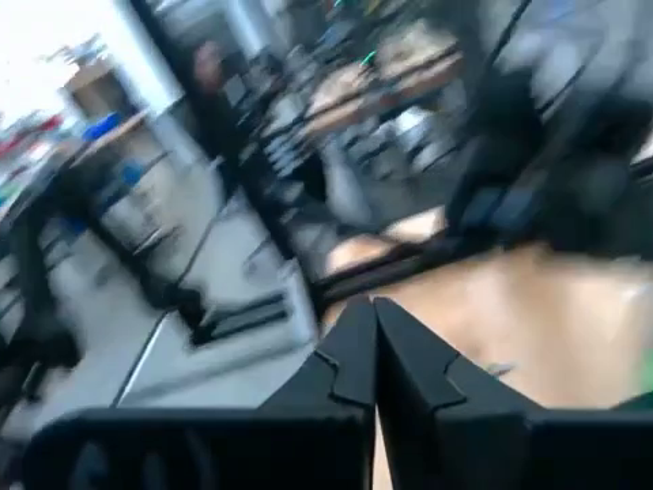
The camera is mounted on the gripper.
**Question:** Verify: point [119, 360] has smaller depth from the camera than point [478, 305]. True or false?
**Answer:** False.

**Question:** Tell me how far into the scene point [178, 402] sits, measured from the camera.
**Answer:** 2.17 m.

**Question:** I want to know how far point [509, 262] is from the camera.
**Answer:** 0.66 m.

